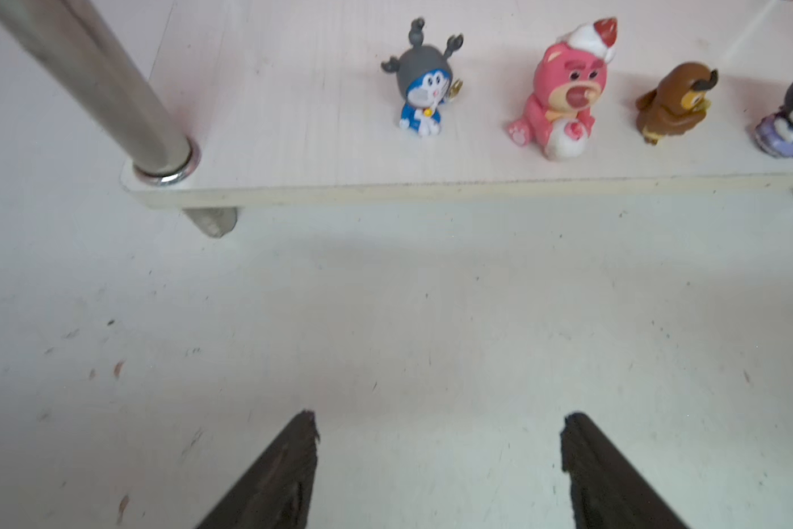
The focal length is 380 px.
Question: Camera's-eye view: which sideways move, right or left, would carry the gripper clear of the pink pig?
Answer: left

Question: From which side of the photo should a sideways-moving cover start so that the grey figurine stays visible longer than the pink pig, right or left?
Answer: right

